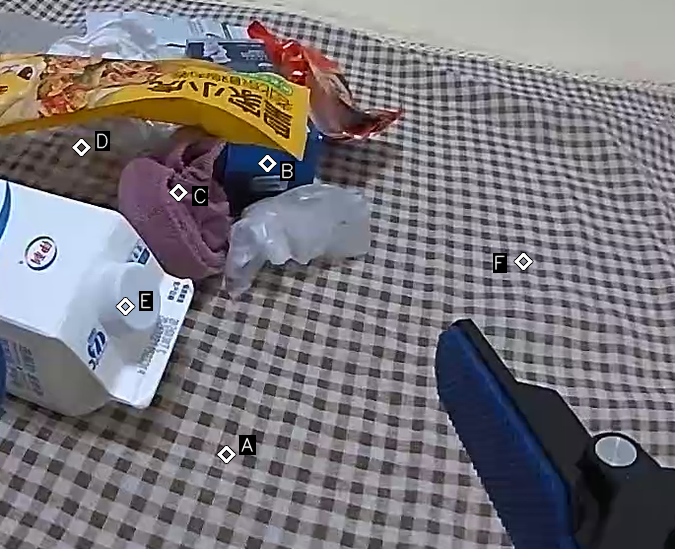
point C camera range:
0.299m
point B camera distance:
0.343m
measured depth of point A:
0.261m
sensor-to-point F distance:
0.381m
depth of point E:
0.232m
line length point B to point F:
0.176m
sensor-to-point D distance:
0.378m
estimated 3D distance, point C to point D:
0.129m
